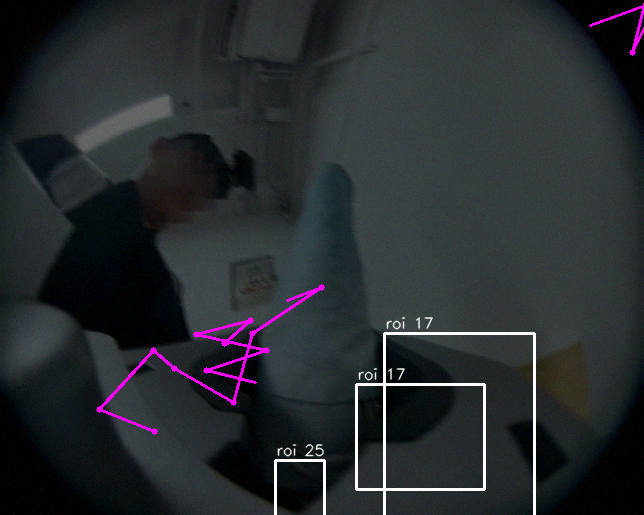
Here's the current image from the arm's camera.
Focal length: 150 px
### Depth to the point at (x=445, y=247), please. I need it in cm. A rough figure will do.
48 cm

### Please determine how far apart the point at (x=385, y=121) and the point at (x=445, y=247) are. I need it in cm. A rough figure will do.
63 cm

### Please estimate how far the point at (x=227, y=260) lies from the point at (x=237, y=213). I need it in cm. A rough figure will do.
76 cm

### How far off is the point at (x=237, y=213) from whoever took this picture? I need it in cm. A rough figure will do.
189 cm

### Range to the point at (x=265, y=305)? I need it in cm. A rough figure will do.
126 cm

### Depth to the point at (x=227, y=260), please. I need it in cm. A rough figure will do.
147 cm

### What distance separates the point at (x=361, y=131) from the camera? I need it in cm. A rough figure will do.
71 cm

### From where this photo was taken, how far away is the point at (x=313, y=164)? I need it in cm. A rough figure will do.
133 cm

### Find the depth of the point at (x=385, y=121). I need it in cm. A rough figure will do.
55 cm

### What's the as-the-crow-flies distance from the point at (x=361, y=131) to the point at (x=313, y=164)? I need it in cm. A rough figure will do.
72 cm

